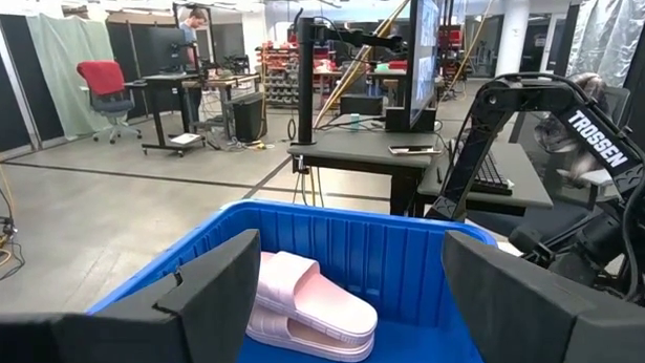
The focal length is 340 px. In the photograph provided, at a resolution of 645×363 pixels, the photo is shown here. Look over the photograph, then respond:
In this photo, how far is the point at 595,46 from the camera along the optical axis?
3580 mm

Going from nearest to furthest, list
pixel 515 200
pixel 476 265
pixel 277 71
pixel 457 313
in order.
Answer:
pixel 476 265 → pixel 457 313 → pixel 515 200 → pixel 277 71

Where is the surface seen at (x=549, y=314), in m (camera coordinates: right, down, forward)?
(0.042, 0.025, 0.063)

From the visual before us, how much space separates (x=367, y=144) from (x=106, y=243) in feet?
7.337

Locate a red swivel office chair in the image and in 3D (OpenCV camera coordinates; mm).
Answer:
(107,92), at (-2895, -1194, 4533)

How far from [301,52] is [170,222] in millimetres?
2167

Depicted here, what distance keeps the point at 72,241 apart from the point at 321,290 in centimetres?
266.7

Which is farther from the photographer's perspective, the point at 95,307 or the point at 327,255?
the point at 327,255

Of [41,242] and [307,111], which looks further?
[41,242]

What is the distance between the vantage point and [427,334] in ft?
1.867

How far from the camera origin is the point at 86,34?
15.458ft

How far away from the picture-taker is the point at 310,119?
111.8 cm

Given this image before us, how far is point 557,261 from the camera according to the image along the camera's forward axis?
52.5cm

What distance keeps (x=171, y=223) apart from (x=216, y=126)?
250.8 cm

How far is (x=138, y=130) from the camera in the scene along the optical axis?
4.933 metres

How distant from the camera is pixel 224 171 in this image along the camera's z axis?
3709mm

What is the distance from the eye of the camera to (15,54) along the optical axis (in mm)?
4165

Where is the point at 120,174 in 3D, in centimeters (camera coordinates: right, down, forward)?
(-223.1, -7.5, 371.2)
